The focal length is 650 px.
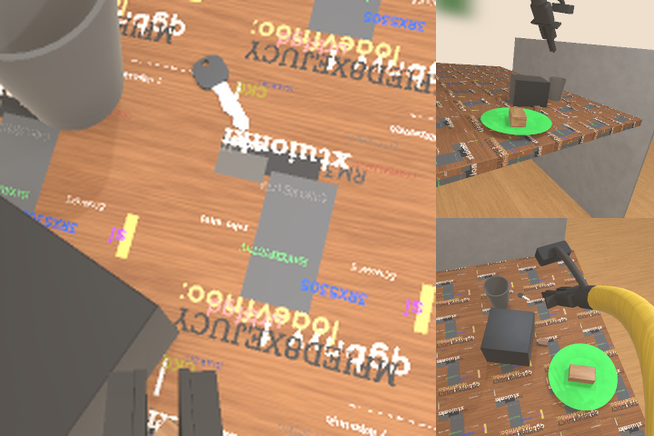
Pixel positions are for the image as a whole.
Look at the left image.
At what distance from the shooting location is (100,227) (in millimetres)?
338

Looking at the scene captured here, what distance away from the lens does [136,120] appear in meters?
0.35

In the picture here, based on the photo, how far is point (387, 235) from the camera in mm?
334

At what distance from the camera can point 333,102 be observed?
35.5 cm
